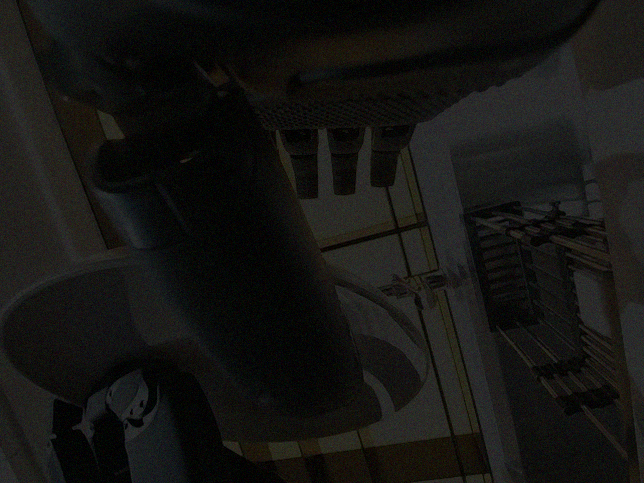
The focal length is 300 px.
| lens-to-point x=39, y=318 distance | 6 inches |
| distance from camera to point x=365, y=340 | 7 inches |
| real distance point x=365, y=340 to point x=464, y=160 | 18 inches |
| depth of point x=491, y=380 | 21 inches |
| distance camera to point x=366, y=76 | 2 inches |
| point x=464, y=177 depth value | 20 inches |
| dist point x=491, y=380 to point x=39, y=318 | 24 inches |
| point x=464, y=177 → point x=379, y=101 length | 20 inches |
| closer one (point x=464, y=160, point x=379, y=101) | point x=379, y=101 |
